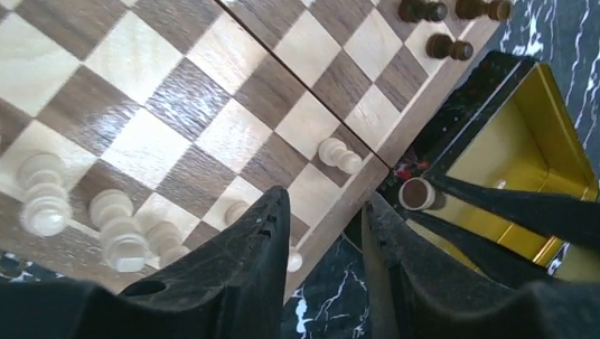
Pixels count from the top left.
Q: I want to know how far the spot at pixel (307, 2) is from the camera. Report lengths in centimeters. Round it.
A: 24
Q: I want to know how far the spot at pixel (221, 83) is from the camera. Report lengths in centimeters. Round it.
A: 23
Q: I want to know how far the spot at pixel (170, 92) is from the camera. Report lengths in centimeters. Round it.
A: 23
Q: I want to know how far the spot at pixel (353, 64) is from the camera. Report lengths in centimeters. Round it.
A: 26
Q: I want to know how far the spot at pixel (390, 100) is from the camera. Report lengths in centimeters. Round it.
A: 29
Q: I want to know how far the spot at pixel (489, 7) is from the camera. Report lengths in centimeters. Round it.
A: 27
